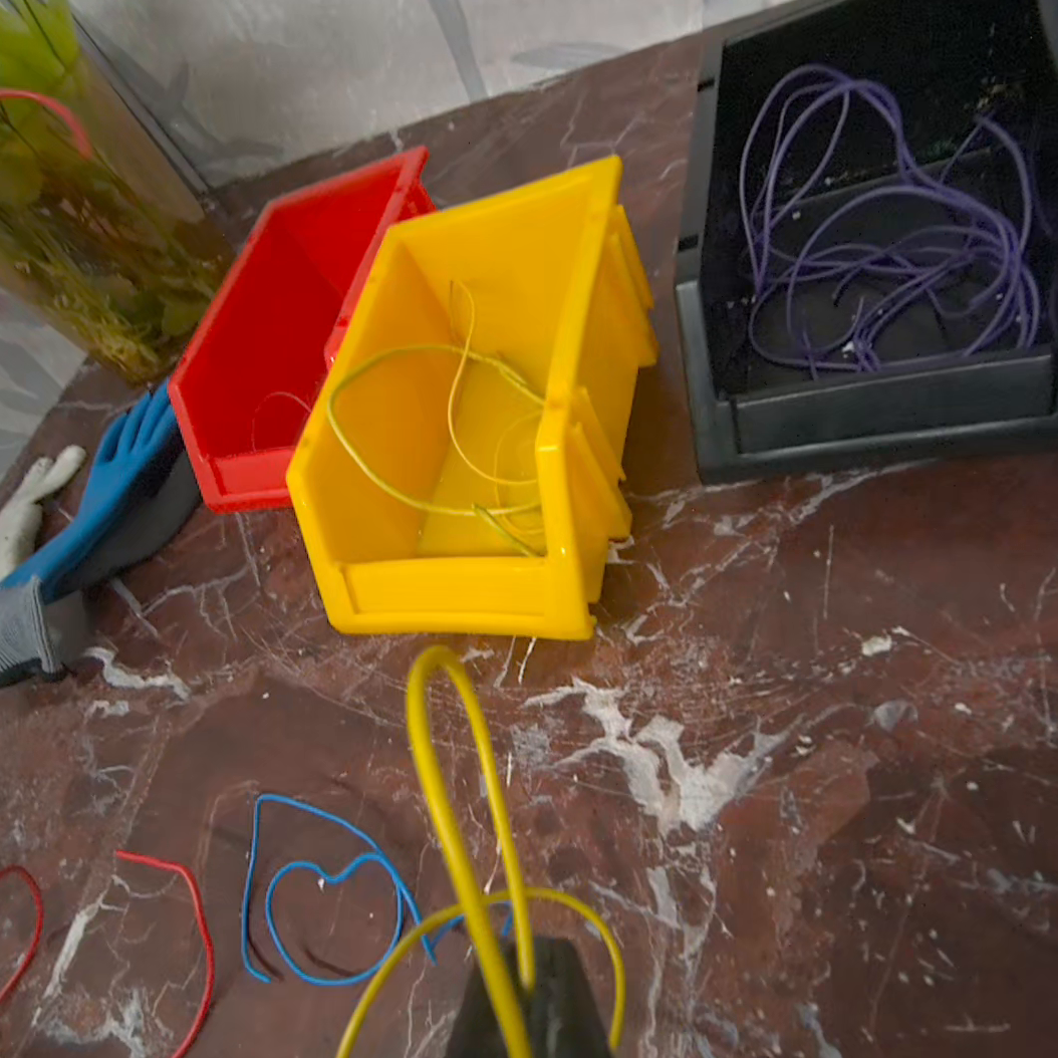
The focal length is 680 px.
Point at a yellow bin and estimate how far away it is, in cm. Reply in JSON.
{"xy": [514, 270], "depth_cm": 32.5}
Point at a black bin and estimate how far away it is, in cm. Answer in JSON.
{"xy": [976, 44], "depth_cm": 26.6}
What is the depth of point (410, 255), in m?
0.328
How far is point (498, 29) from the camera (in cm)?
53.3
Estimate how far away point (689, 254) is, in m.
0.232
